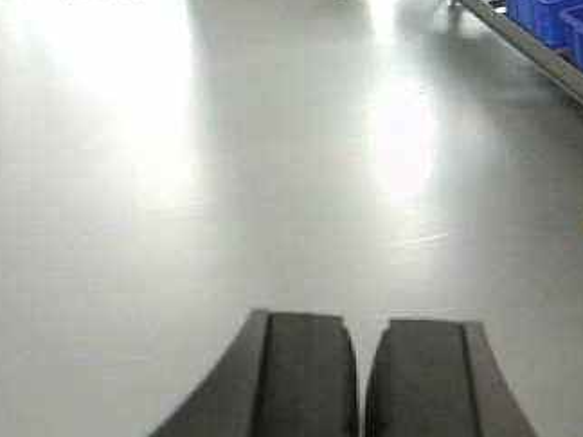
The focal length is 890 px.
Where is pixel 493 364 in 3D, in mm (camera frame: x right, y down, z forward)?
(24, 17, 105)

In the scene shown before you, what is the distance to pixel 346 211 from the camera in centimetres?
220.1

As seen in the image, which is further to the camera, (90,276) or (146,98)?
(146,98)

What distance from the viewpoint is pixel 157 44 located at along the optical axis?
3507 millimetres

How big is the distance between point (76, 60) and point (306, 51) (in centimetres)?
87.0

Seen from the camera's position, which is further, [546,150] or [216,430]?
[546,150]

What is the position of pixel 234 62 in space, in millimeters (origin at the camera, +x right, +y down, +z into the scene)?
(-212, -575, 3261)

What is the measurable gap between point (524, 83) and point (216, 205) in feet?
3.878

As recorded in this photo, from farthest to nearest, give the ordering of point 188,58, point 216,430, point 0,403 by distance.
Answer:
point 188,58 > point 0,403 > point 216,430

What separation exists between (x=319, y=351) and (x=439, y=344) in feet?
0.047

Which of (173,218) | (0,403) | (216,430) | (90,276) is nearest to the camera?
(216,430)

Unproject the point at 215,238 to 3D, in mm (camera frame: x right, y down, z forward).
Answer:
(-184, 47, 2132)

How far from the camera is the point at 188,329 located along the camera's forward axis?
5.973ft

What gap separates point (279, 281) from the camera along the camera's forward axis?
1.950m

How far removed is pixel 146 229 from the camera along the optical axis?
2.204 m

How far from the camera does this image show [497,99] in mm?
2753

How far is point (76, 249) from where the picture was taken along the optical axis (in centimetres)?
213.9

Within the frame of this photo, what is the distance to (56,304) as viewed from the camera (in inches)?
76.34

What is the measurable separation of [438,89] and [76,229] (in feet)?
4.172

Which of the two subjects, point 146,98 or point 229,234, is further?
point 146,98

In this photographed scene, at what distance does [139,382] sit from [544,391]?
73.9 centimetres

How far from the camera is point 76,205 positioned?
234.2 cm

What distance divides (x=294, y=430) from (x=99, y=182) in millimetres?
2422
